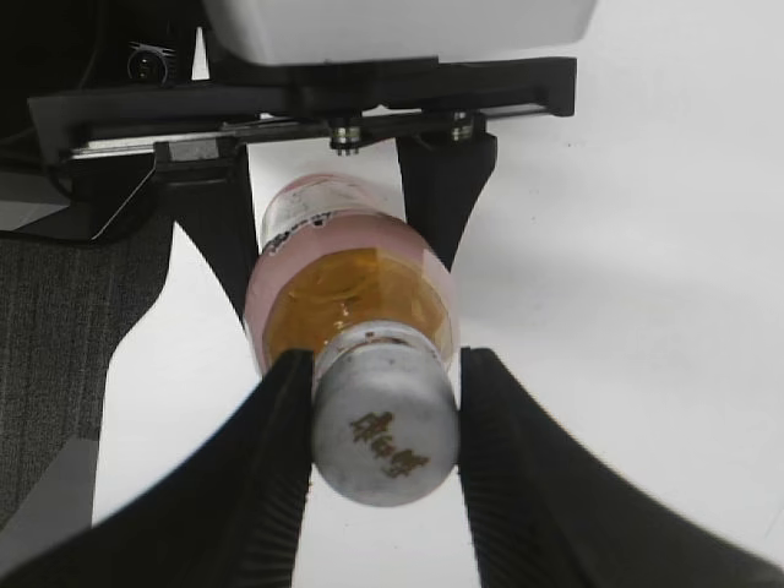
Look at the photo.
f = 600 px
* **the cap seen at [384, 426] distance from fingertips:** 1 centimetre
